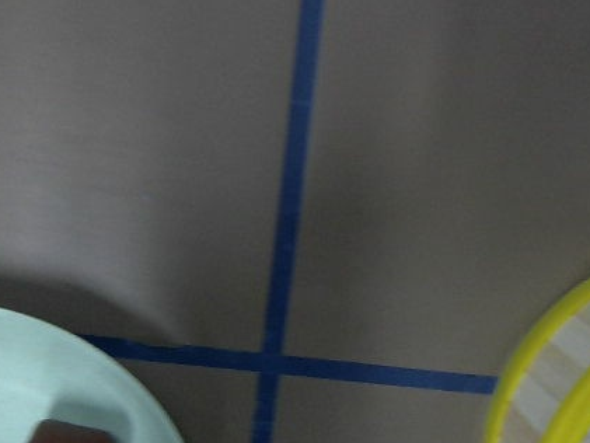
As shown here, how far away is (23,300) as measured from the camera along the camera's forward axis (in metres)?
0.303

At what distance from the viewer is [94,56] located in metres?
0.285

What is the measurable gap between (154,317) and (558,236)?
0.195 meters

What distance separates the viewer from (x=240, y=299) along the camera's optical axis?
1.002 feet

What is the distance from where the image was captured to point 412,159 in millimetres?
296

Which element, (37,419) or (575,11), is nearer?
(575,11)

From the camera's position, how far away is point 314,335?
1.016 ft

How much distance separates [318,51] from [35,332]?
17.5 centimetres

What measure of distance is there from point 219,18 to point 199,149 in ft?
0.184

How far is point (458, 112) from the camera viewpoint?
293 mm

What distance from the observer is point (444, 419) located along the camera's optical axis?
320 millimetres

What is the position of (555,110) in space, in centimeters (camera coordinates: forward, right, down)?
(29.4, 12.0, -5.2)

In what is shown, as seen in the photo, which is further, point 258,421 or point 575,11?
point 258,421

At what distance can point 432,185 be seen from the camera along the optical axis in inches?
11.77

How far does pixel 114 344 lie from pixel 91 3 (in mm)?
149

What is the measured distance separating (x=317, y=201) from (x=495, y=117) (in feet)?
0.296

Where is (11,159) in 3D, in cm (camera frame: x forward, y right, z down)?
(29.2, -12.2, -2.7)

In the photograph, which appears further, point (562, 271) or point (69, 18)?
point (562, 271)

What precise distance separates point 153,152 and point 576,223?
20.0cm

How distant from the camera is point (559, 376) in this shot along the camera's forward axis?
0.910 ft

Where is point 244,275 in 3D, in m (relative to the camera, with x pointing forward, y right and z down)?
(0.303, -0.023, 0.025)
